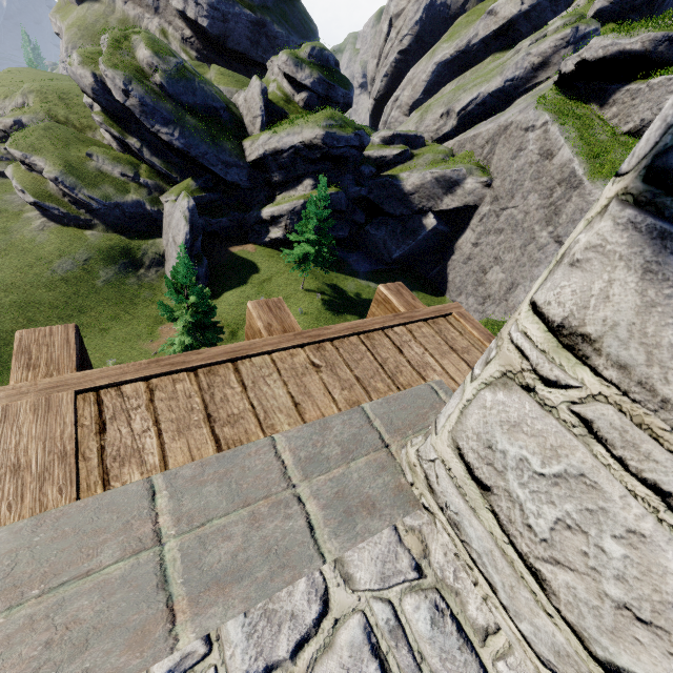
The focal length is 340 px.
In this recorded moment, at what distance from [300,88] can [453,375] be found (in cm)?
4373

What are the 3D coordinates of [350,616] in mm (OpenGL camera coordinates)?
(51, -1002, -1203)

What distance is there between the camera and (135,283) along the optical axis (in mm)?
32594

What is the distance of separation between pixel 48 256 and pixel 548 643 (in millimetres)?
40549

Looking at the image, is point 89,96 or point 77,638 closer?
point 77,638

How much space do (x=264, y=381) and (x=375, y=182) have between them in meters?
36.9

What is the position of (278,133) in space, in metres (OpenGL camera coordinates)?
(-5.39, 18.78, -31.06)

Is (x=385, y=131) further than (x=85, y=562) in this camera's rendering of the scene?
Yes

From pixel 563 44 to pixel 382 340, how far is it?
165 feet

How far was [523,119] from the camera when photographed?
27.5 meters

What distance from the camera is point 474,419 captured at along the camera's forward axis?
1.21m

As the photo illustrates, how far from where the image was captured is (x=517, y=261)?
27.2 m

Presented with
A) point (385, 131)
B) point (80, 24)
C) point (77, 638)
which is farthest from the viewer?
point (80, 24)

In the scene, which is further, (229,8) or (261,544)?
(229,8)

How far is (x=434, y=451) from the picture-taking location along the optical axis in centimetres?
143

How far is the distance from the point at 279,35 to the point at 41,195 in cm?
3923

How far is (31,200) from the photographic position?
31.5 metres

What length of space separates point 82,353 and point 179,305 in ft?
66.3

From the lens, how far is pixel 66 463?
1390 millimetres

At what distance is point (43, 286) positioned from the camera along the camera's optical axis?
1143 inches

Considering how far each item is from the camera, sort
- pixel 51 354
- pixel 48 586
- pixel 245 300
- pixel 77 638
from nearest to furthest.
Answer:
pixel 77 638, pixel 48 586, pixel 51 354, pixel 245 300

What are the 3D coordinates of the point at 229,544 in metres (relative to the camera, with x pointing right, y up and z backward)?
(-0.40, -0.79, -1.27)

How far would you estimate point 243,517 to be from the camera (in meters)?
1.35
